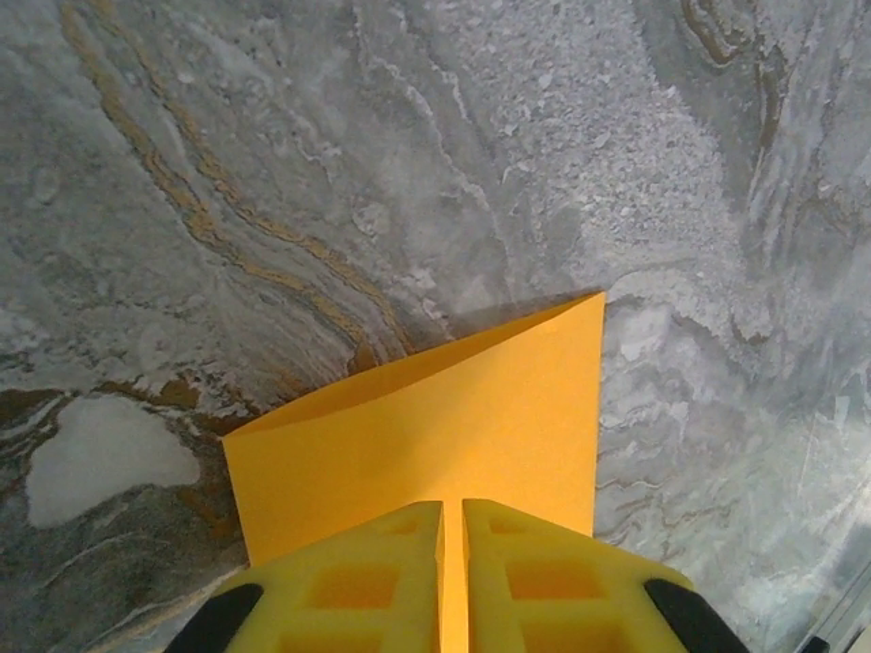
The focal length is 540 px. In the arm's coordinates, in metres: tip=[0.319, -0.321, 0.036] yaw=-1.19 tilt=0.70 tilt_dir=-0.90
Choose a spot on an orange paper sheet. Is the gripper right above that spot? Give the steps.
Orange paper sheet: at (485, 415)
Spot straight below the gripper: (395, 486)
Gap right in the image ≈ 0.024 m
Gap up in the image ≈ 0.009 m
Image right, in the arm's axes = (cos(yaw), sin(yaw)) = (cos(-1.19), sin(-1.19)) = (0.372, -0.928)
Image up, in the arm's axes = (-sin(yaw), cos(yaw)) = (0.928, 0.372)
Move = gap right × image right + gap up × image up = 0.024 × (0.372, -0.928) + 0.009 × (0.928, 0.372) = (0.017, -0.019) m
New position = tip + move = (0.319, -0.321) + (0.017, -0.019) = (0.336, -0.340) m
Distance to move = √(0.017² + (-0.019)²) = 0.025 m
Lined up (within 0.02 m)? 0.025 ≥ 0.02, so no
